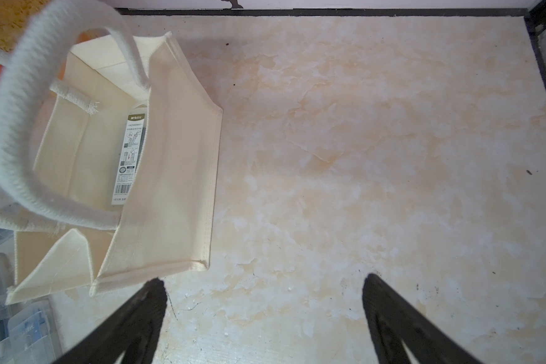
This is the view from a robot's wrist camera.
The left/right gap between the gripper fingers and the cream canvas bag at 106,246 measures 0.136m left.
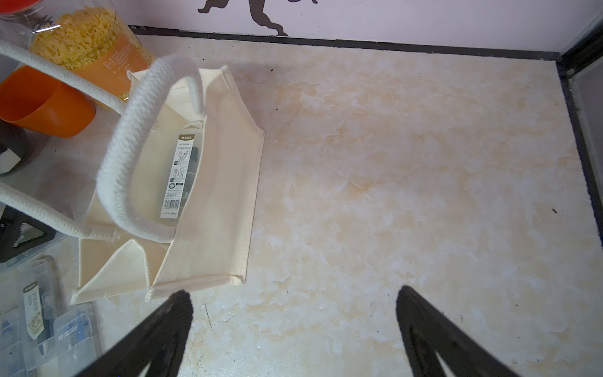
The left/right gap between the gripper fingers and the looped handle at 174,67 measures 0.066m left.
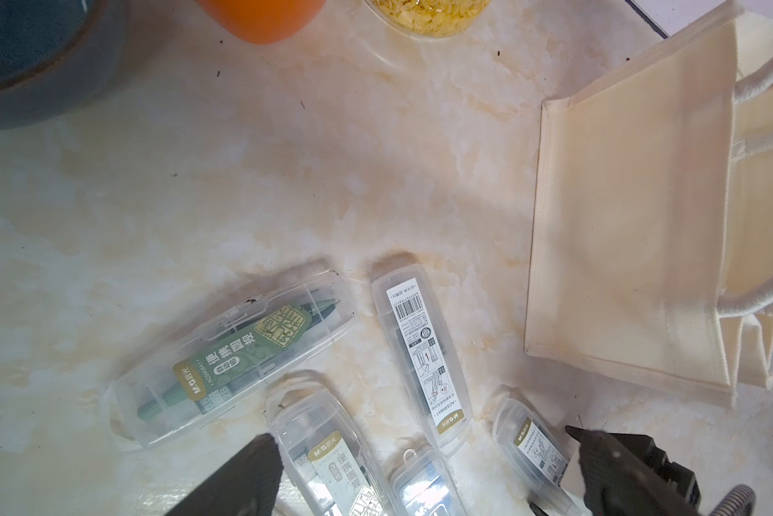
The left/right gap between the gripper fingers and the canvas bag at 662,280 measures 0.164m right.
